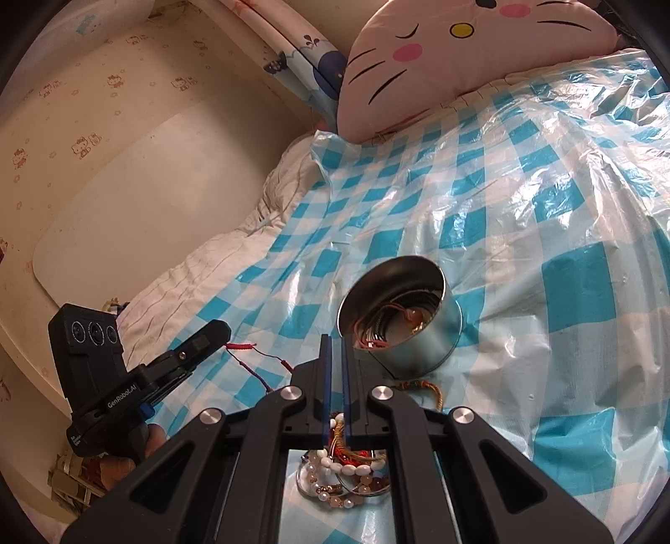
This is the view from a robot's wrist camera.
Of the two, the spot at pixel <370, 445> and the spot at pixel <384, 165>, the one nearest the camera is the spot at pixel <370, 445>.
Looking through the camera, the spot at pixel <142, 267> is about 65.3 cm away.
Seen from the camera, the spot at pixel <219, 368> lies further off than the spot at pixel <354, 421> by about 26.8 cm.
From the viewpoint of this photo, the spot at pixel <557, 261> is 13.5 cm away.
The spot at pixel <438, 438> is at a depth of 6.4 cm.
